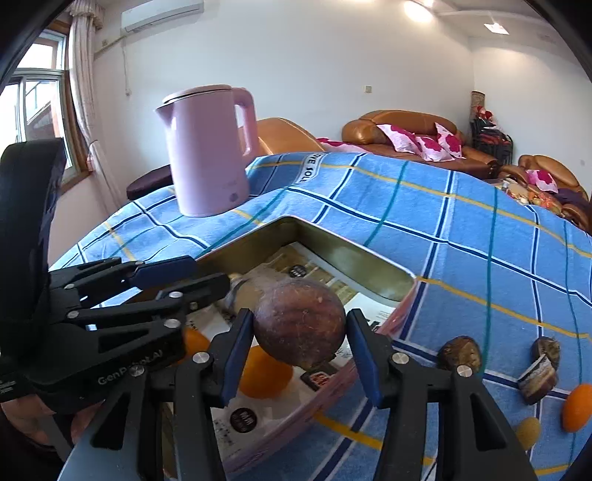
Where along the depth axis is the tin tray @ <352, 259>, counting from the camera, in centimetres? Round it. 19 cm.
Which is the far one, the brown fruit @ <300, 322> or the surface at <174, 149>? The surface at <174, 149>.
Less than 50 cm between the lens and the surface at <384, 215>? Yes.
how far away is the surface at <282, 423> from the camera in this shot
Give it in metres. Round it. 0.08 m.
